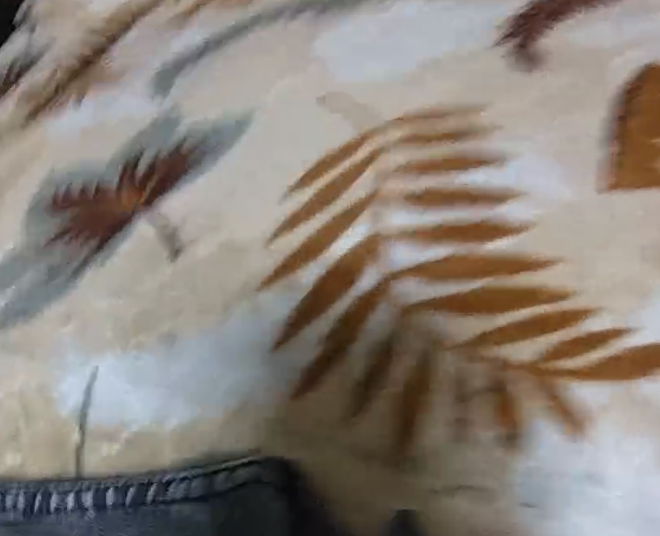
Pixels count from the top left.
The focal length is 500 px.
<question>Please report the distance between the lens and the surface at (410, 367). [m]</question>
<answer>0.15</answer>
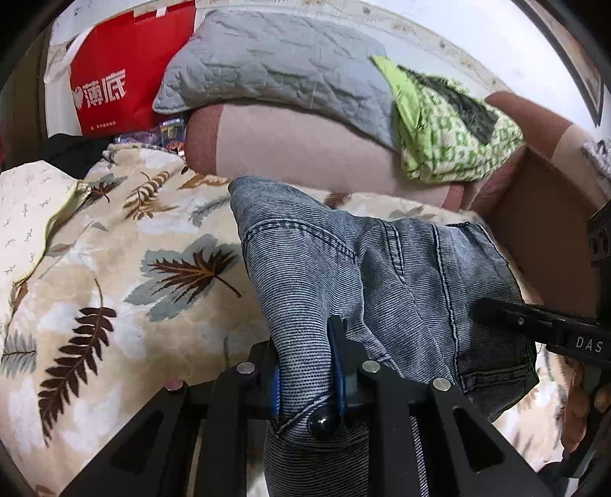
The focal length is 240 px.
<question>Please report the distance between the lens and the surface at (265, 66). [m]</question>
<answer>0.35</answer>
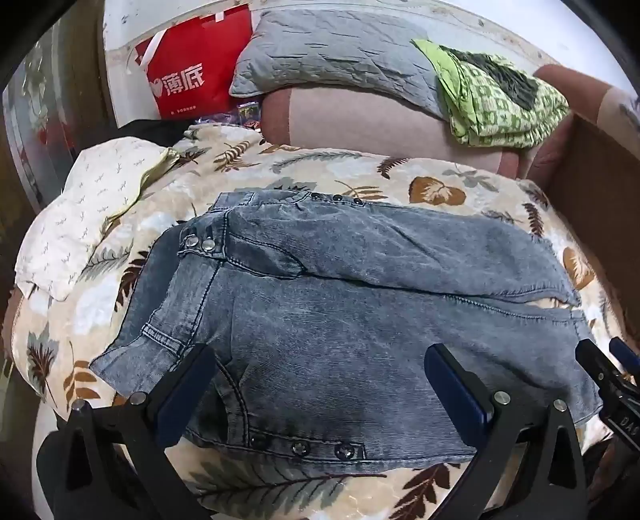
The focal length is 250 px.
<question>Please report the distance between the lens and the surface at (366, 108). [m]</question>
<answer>0.52</answer>
